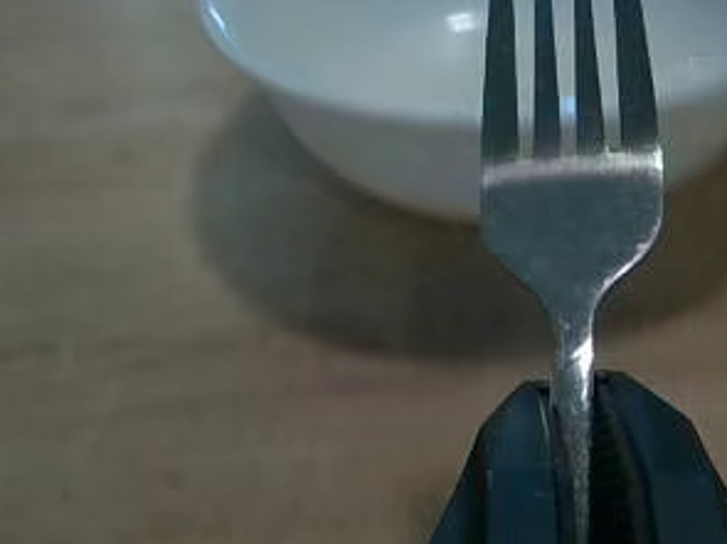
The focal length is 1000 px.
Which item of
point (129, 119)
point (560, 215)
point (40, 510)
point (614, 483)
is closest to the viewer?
point (614, 483)

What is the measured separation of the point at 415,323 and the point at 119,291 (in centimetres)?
6.9

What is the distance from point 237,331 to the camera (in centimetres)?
21.4

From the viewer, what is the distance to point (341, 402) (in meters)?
0.194

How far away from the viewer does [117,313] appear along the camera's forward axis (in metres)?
0.225

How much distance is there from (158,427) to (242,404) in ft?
0.053

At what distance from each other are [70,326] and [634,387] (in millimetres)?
156

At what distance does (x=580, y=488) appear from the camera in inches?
3.53

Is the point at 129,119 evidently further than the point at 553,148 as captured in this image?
Yes

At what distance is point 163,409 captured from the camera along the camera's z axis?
0.200 m

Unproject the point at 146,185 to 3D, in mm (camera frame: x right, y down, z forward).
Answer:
(-55, -22, 263)

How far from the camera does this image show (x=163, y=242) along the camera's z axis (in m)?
0.243

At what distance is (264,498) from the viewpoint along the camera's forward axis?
0.179 metres

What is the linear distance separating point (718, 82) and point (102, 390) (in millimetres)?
134

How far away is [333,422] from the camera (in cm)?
19.0

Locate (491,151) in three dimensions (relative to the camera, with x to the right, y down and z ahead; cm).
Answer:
(1.7, -1.6, 12.8)

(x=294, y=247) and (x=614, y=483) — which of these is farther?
(x=294, y=247)
